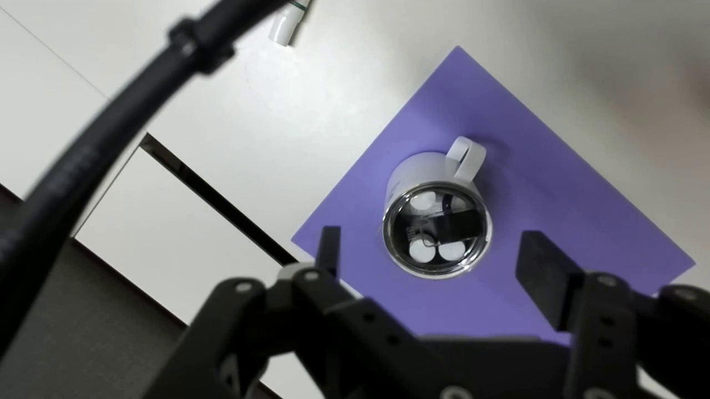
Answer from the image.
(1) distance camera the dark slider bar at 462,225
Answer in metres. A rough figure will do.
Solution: ~0.32 meters
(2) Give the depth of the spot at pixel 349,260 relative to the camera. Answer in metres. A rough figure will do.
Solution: ~0.45 meters
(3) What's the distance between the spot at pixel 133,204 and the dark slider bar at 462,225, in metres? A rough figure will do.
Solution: ~0.36 meters
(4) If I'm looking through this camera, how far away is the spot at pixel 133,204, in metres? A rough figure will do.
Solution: ~0.46 meters
